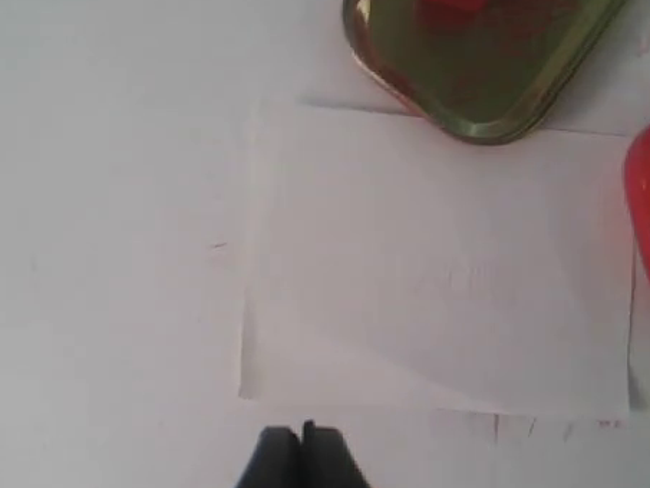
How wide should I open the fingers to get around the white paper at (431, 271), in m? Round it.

0.10 m.

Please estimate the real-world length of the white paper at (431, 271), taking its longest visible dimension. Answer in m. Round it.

0.14 m.

